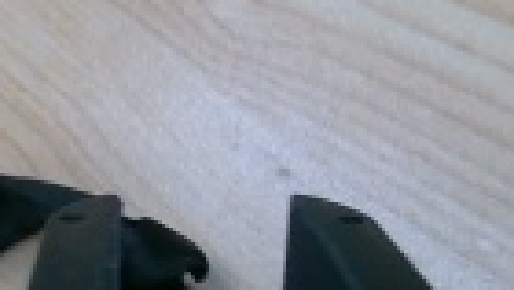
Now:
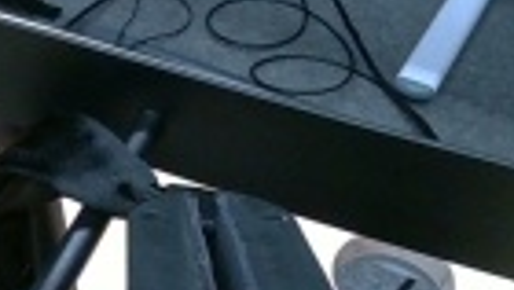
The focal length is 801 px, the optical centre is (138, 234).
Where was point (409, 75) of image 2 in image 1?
out of view
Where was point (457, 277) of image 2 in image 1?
out of view
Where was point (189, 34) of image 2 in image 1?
out of view
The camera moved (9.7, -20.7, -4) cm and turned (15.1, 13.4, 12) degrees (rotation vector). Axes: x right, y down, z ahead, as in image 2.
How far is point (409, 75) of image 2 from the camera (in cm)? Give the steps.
Same point in image 1: out of view, so can't triangulate
Depth by eye ≈ 132.1 cm
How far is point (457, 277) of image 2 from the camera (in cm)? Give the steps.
Same point in image 1: out of view, so can't triangulate
Depth by eye ≈ 33.2 cm
